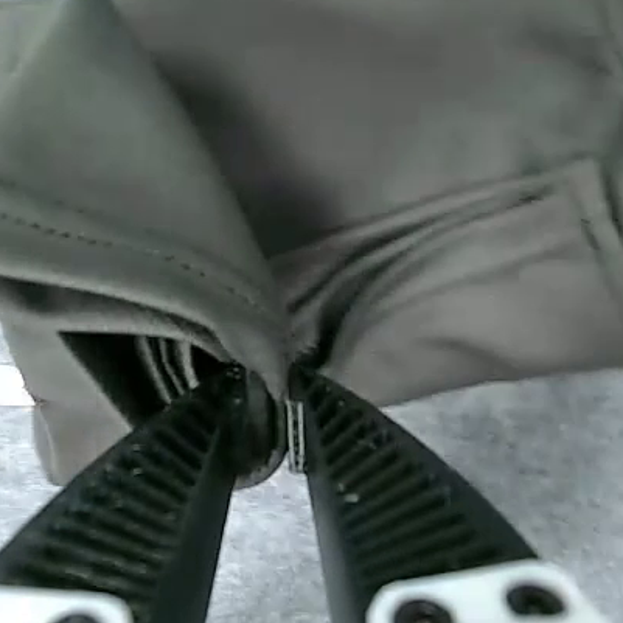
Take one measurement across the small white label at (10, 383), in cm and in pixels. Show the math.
Real size ≈ 1.5 cm
Endpoints: (10, 364), (10, 406)
Apparent size = 406 - 364 = 42 px
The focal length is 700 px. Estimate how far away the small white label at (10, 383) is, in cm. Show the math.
Distance = focal length * real size / apparent size = 700 * 1.5 / 42 = 25.0 cm
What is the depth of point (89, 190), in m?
0.14
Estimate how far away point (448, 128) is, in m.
0.21
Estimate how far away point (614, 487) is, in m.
0.26
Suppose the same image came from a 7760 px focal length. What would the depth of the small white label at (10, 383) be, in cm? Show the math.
Distance = focal length * real size / apparent size = 7760 * 1.5 / 42 = 277.1 cm
